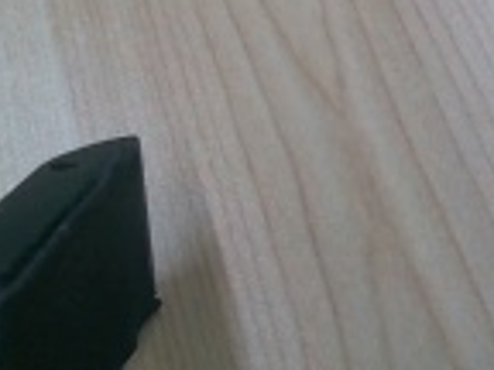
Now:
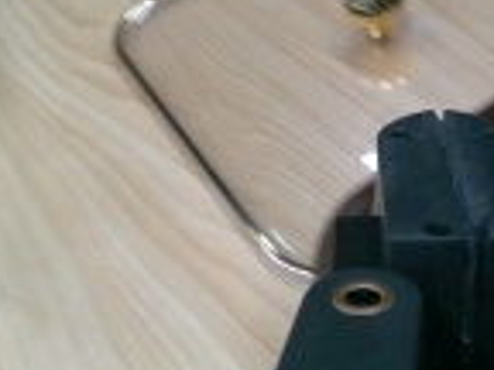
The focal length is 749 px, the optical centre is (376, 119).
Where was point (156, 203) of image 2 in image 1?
out of view
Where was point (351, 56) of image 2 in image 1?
out of view
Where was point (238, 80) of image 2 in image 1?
out of view
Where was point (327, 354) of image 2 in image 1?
on the gripper
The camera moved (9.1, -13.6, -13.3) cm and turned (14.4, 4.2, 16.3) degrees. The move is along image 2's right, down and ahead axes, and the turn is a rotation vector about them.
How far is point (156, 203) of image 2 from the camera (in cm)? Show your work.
Match in image 1: out of view, so can't triangulate
Depth by eye ≈ 35.9 cm
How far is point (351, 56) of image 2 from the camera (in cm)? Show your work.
Match in image 1: out of view, so can't triangulate
Depth by eye ≈ 41.5 cm
